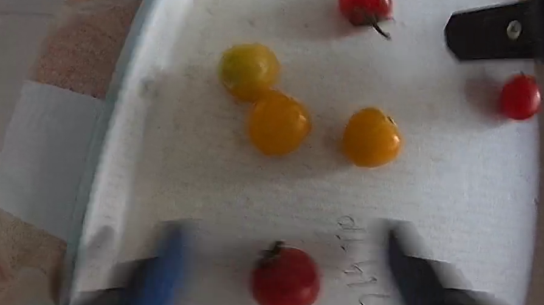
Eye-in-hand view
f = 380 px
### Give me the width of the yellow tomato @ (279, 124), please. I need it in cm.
Approximately 2.0 centimeters

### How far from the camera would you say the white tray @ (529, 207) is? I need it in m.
Approximately 0.135 meters

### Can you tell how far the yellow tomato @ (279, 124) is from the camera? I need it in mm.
Approximately 125 millimeters

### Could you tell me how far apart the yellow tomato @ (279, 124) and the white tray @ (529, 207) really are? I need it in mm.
Approximately 114 millimeters

